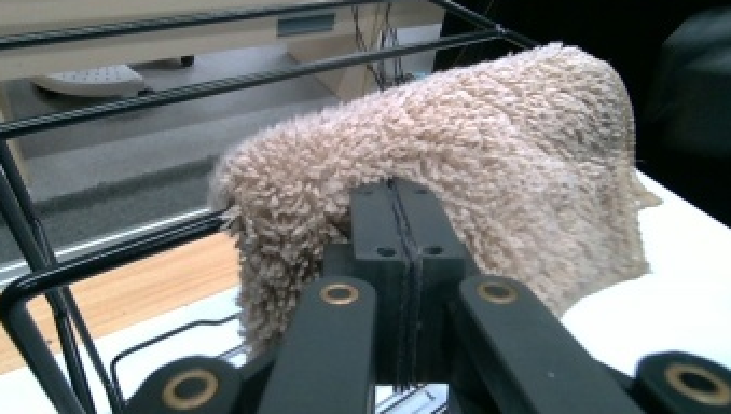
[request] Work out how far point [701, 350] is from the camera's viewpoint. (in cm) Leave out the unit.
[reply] 43.8
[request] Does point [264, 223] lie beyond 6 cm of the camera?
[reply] yes
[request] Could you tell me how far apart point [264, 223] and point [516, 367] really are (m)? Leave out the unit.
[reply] 0.058
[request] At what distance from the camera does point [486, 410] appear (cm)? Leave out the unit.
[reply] 7.1
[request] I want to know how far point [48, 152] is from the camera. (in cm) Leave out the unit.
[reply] 139.0
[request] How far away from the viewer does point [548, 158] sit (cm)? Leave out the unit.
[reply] 12.6
